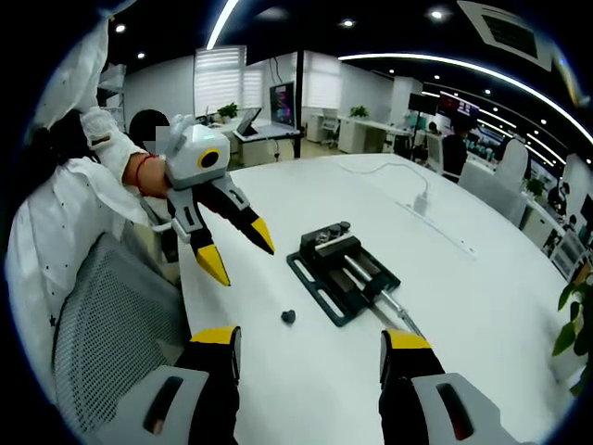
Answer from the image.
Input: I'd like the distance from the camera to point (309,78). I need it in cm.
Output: around 363.0 cm
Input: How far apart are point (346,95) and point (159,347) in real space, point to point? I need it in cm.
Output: around 578.9 cm
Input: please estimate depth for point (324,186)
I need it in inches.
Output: around 22.9 in
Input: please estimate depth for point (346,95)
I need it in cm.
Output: around 424.4 cm
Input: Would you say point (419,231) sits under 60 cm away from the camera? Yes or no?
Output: yes
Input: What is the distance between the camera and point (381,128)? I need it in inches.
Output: around 113.0 in
